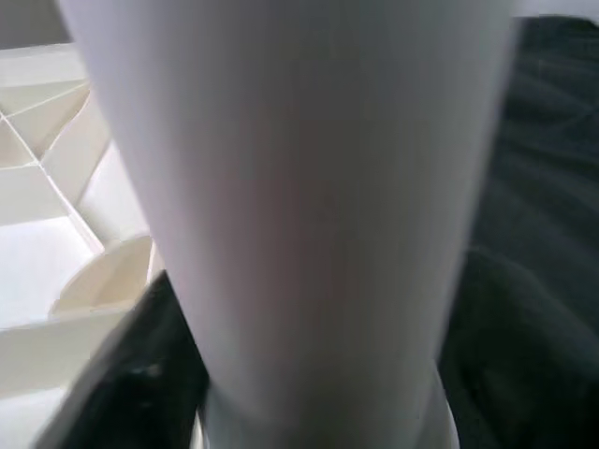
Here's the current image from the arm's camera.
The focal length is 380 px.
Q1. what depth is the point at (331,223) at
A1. 47mm

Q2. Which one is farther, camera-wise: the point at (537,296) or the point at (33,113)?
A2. the point at (33,113)

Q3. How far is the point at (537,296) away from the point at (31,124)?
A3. 279mm

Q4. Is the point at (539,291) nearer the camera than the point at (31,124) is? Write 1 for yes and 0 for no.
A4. 1

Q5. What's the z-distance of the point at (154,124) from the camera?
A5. 44mm

